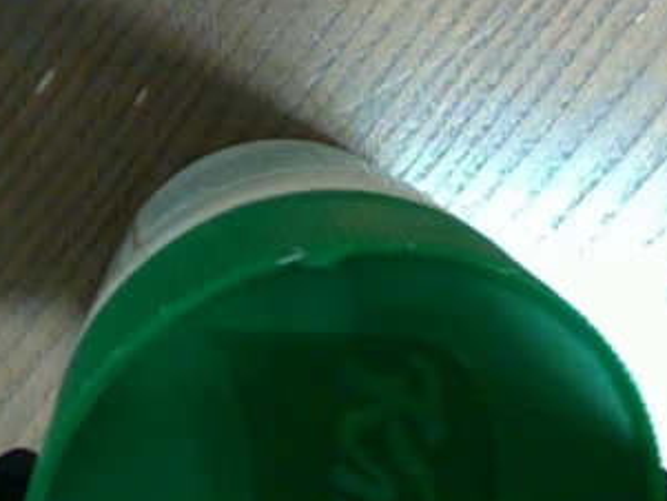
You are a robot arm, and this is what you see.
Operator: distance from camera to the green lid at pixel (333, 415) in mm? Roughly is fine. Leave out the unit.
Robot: 81
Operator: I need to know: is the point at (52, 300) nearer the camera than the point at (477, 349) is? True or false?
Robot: false
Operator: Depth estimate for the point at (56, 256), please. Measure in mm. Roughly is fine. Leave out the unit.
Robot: 141
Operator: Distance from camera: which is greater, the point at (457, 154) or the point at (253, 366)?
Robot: point at (457, 154)
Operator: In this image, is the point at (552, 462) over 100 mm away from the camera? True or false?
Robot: false
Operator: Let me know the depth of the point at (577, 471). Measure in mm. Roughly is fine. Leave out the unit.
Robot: 81
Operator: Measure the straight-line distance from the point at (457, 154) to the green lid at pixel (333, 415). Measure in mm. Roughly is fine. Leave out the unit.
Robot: 84
